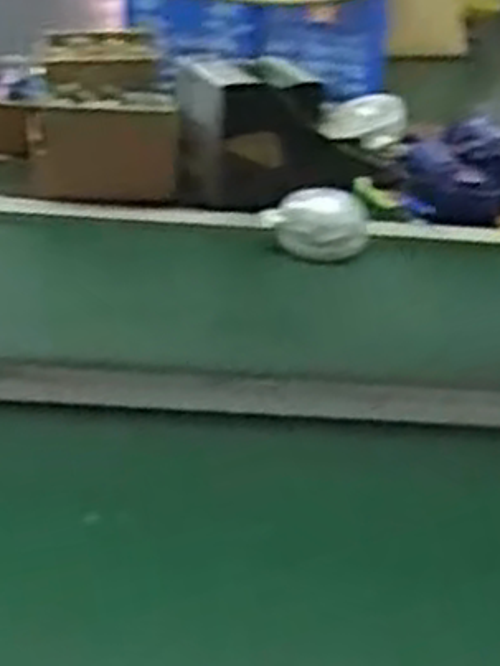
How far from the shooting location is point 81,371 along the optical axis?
1025 mm

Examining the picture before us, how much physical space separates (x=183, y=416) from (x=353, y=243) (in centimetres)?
36.8

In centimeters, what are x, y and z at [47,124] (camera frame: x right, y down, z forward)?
(-21.8, -22.6, 139.1)

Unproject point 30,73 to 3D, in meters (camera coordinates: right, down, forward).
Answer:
(-0.254, -0.303, 1.499)

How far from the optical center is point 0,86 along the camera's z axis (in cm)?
148.4

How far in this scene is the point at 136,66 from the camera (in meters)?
1.438

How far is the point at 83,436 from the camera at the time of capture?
97.6cm

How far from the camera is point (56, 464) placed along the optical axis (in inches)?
38.40

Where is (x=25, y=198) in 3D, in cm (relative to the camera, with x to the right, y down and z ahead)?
(-23.6, -14.3, 137.0)

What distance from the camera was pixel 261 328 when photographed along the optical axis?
117.2 cm

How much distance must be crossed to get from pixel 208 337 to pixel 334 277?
15.7cm

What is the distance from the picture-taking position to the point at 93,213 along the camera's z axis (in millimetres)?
1333

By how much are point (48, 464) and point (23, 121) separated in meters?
0.542

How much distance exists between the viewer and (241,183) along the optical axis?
4.470 ft

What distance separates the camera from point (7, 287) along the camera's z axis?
3.913 feet
